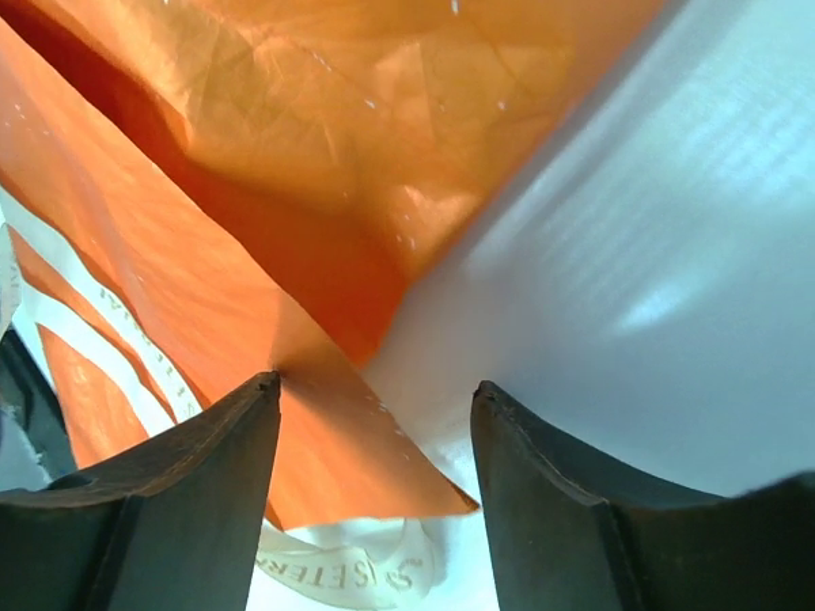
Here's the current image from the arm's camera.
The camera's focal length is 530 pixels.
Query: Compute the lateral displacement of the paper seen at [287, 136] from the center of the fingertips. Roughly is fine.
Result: From here, 2 cm to the left.
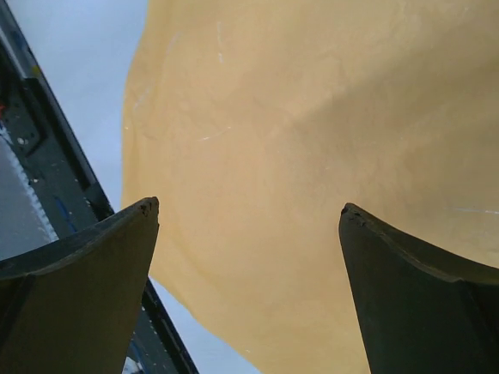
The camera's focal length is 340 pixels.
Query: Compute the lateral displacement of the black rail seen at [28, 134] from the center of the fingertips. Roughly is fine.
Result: From here, 27 cm to the left.
